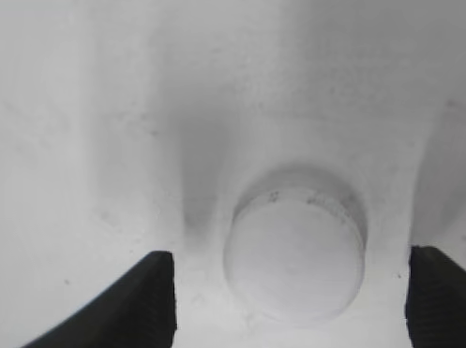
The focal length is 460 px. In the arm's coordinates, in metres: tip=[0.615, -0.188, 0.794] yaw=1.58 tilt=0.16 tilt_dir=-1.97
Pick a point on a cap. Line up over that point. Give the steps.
Cap: at (294, 253)
Going straight down, the gripper lands at: (295, 269)
Offset right in the picture ≈ 0.000 m
Offset up in the picture ≈ 0.005 m
Picture right, in the arm's axes = (cos(yaw), sin(yaw)) = (cos(1.58), sin(1.58)) = (-0.009, 1.000)
Picture up, in the arm's axes = (-sin(yaw), cos(yaw)) = (-1.000, -0.009)
Move = offset right × picture right + offset up × picture up = 0.000 × (-0.009, 1.000) + 0.005 × (-1.000, -0.009) = (-0.005, 0.000) m
Target = tip + move = (0.615, -0.188) + (-0.005, 0.000) = (0.610, -0.188) m
Distance to move = √((-0.005)² + 0.000²) = 0.005 m
Already lined up (within 0.02 m)? 0.005 < 0.02, so yes
